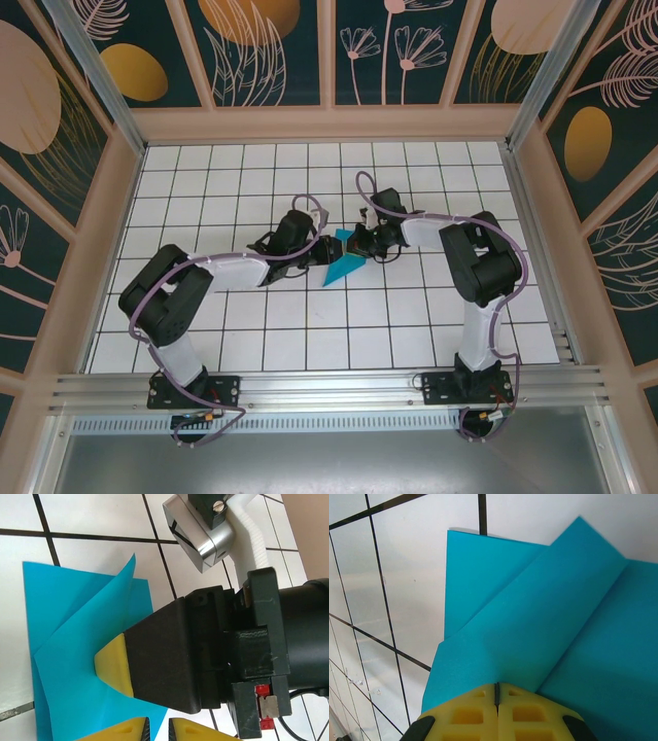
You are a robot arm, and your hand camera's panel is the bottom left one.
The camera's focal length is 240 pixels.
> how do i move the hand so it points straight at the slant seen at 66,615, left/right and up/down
0.059 m to the left, then 0.019 m up.
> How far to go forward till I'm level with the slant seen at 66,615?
0.074 m.
